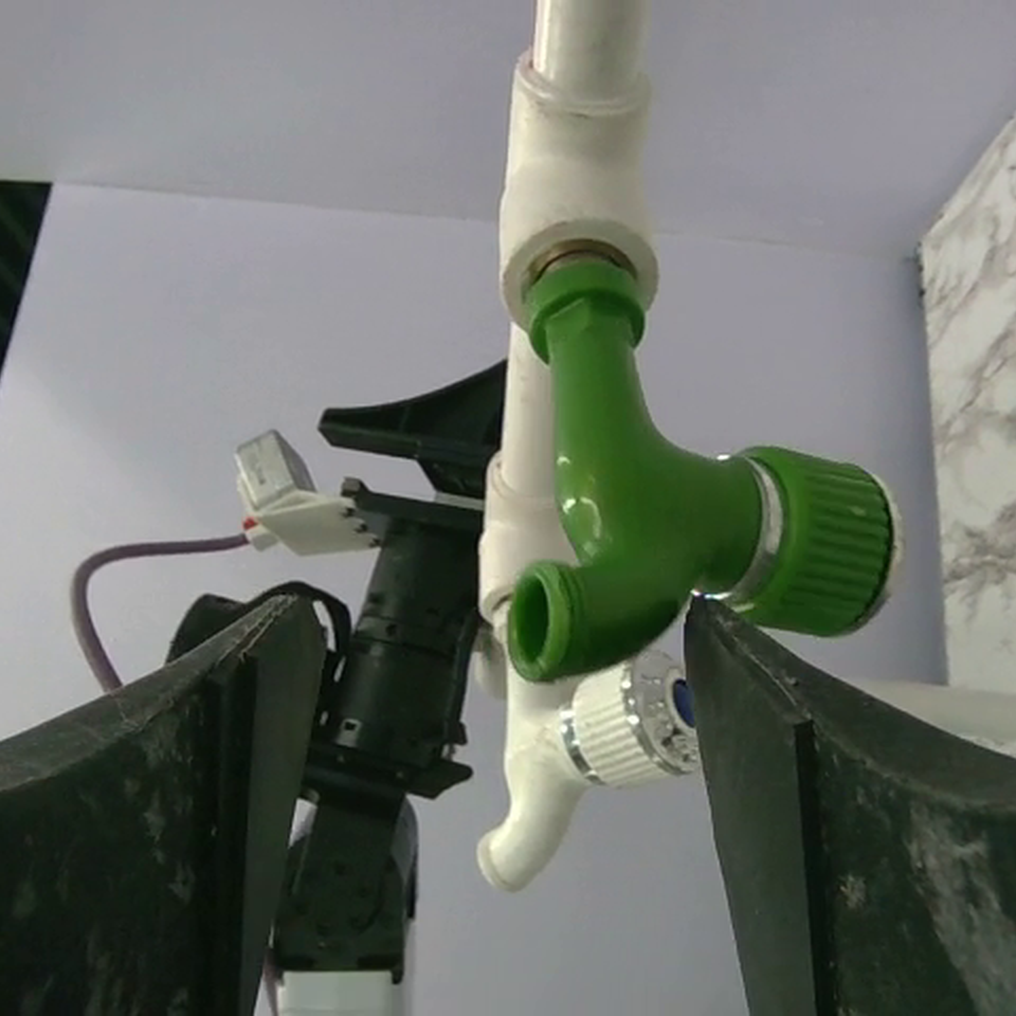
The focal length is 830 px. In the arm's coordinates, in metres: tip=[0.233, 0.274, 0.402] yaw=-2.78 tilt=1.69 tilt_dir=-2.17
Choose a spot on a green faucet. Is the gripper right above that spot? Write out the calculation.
Green faucet: at (640, 498)
Spot straight below the gripper: (615, 637)
Error right in the image: about 0.026 m
Error up in the image: about 0.000 m
Image right, in the arm's axes = (cos(yaw), sin(yaw)) = (cos(-2.78), sin(-2.78)) = (-0.935, -0.354)
Image up, in the arm's axes = (-sin(yaw), cos(yaw)) = (0.354, -0.935)
Move = error right * image right + error up * image up = 0.026 * (-0.935, -0.354) + 0.000 * (0.354, -0.935) = (-0.024, -0.009) m
New position = tip + move = (0.233, 0.274) + (-0.024, -0.009) = (0.209, 0.265) m
Length of the move = sqrt((-0.024)^2 + (-0.009)^2) = 0.026 m
Lined up (within 0.02 m)? 0.026 >= 0.02, so no
